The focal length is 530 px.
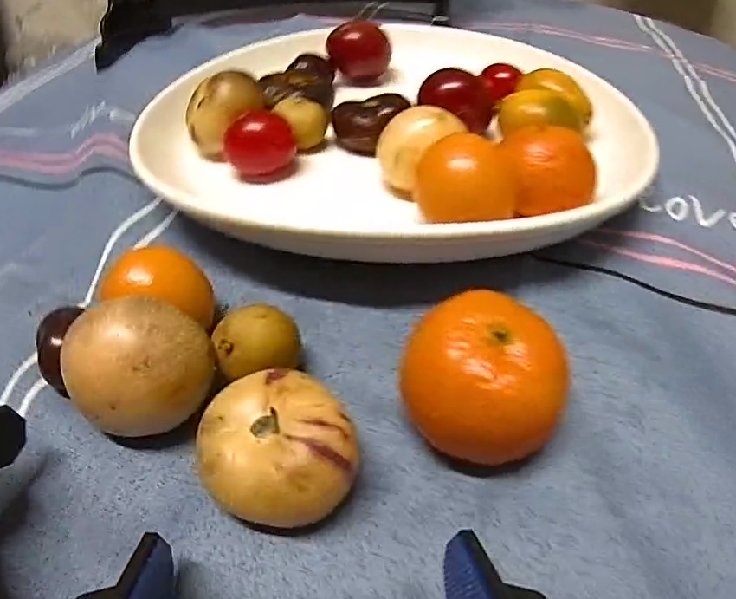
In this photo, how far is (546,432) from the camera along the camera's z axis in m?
0.125

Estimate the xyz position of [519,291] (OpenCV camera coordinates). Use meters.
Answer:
(0.054, -0.004, 0.184)

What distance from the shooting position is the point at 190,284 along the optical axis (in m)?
0.163

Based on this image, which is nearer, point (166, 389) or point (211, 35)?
point (166, 389)

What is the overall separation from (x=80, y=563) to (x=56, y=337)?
7.3cm

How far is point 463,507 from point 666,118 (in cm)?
30.3

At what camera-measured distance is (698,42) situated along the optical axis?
0.463m

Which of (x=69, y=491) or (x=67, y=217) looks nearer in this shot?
(x=69, y=491)

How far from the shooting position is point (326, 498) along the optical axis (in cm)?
11.3

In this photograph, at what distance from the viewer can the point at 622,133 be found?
23.9 cm

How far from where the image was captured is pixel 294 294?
191 millimetres

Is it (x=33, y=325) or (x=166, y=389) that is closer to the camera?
(x=166, y=389)

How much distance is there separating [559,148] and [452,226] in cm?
6.8

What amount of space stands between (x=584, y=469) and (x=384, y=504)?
57mm

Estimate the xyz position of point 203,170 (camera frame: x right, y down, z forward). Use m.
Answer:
(-0.078, -0.066, 0.248)

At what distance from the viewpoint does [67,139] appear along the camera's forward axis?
1.049 ft

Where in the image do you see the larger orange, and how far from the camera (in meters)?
(482, 374), 0.121 meters

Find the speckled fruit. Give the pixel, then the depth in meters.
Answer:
(276, 448), 0.113 meters

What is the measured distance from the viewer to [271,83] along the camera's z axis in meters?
0.267
